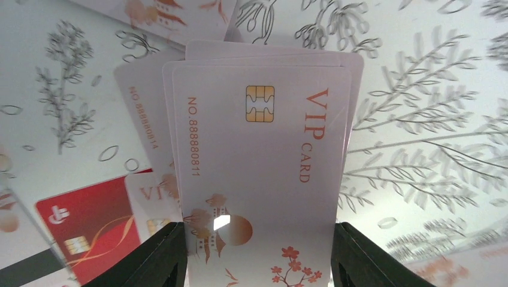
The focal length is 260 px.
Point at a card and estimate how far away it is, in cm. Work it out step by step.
Location: (262, 121)
Opposite edges: (180, 176), (336, 176)
Apparent size = 336 - 180 = 156 px
Physical size ~ 5.3 cm
Depth = focal length * physical size / apparent size = 260 * 5.3 / 156 = 8.8 cm
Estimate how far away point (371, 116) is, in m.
0.10
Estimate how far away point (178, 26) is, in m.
0.10
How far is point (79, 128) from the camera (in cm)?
11.2
